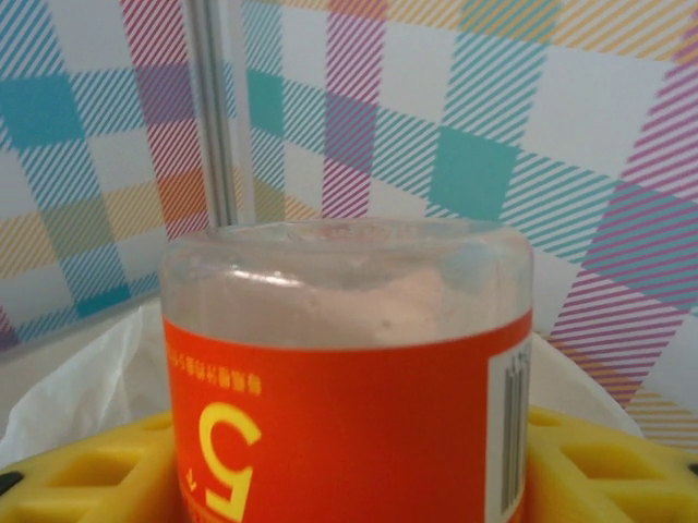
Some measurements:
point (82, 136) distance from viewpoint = 61 centimetres.
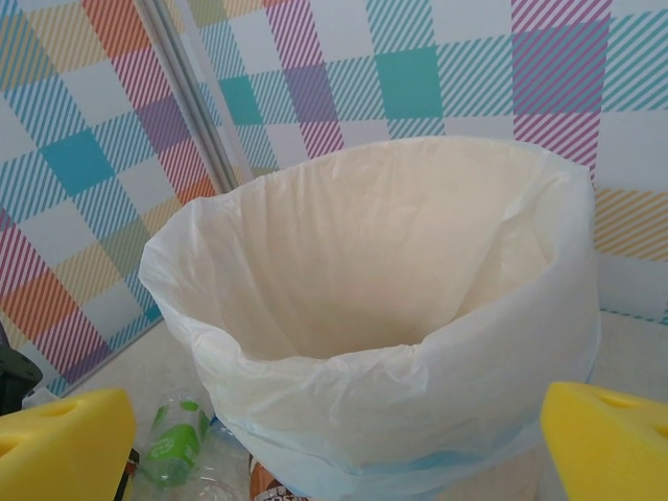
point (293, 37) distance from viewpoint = 60 centimetres.
